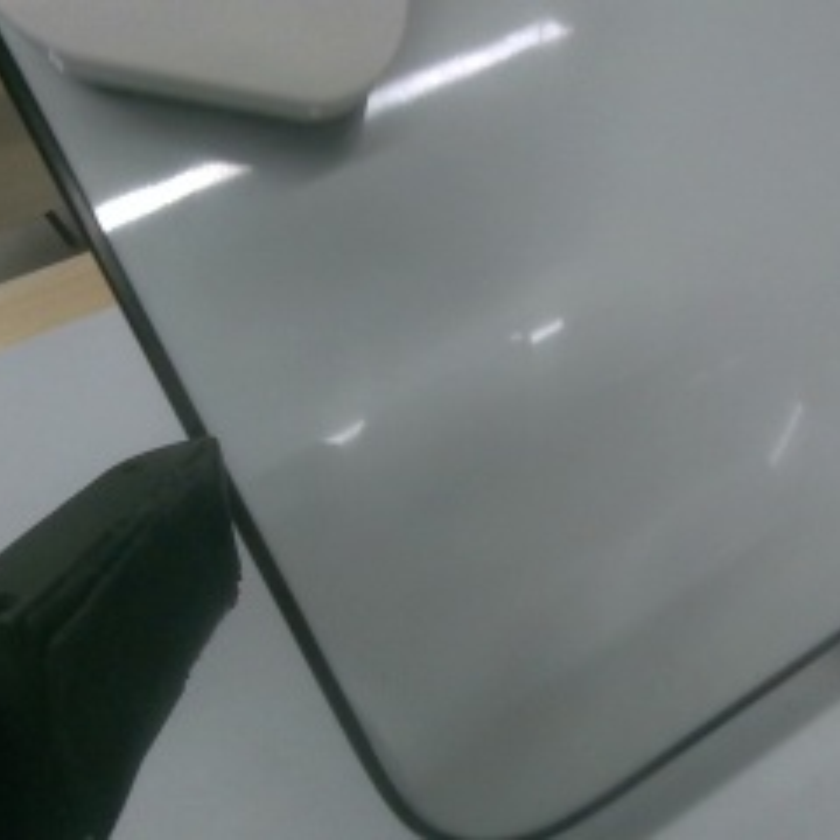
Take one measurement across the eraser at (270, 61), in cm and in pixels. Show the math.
Physical size ≈ 5.4 cm
Opposite edges: (50, 61), (390, 61)
Size in pixels = 390 - 50 = 340 px
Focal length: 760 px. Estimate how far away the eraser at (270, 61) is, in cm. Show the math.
Depth = focal length × physical size / size in pixels = 760 × 5.4 / 340 = 12.1 cm
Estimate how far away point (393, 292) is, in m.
0.141
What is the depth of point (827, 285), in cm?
17.4
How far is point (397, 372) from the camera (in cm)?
14.2
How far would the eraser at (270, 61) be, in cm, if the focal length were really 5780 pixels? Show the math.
Depth = focal length × physical size / size in pixels = 5780 × 5.4 / 340 = 91.8 cm
